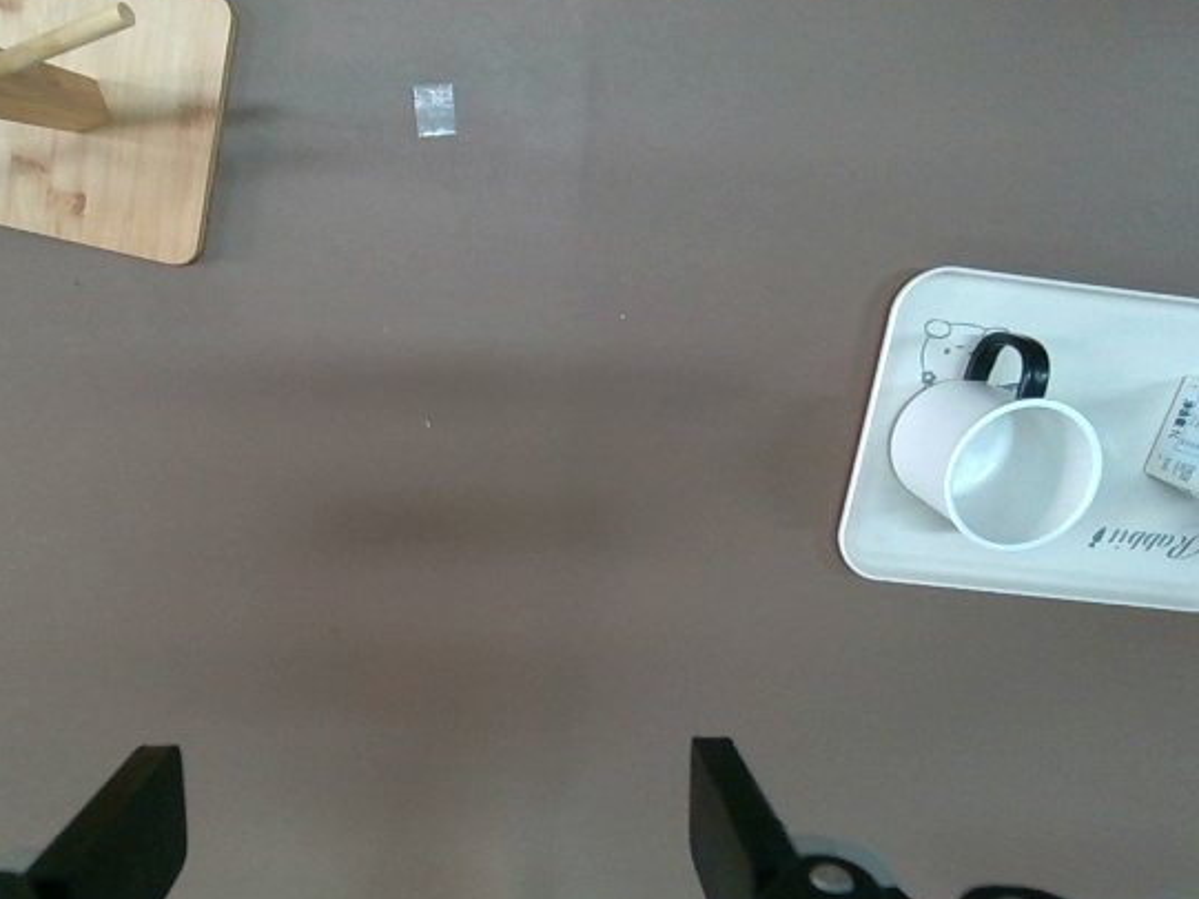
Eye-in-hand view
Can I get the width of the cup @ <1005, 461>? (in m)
0.11 m
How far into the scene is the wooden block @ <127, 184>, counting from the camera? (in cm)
53 cm
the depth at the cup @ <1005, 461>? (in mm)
591 mm
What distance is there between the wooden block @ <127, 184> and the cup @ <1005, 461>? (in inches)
24 in
